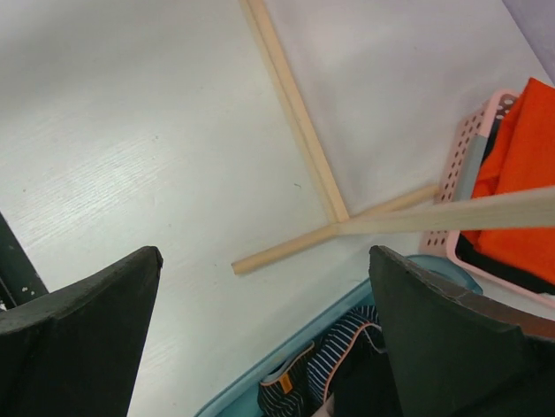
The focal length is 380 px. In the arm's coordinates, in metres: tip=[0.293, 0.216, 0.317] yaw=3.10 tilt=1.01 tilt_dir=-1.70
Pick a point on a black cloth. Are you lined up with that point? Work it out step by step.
Black cloth: pixel (366, 397)
Spot straight below the gripper: (227, 254)
Offset right in the picture: about 0.129 m
Offset up in the picture: about -0.135 m
Picture right, in the arm's axes = (cos(yaw), sin(yaw)) = (cos(3.10), sin(3.10)) = (-0.999, 0.042)
Picture up, in the arm's axes = (-sin(yaw), cos(yaw)) = (-0.042, -0.999)
Move = offset right * picture right + offset up * picture up = 0.129 * (-0.999, 0.042) + (-0.135) * (-0.042, -0.999) = (-0.123, 0.140) m
Target = tip + move = (0.293, 0.216) + (-0.123, 0.140) = (0.170, 0.356) m
Length of the move = sqrt((-0.123)^2 + 0.140^2) = 0.186 m
Lined up (within 0.02 m)? 0.186 >= 0.02, so no
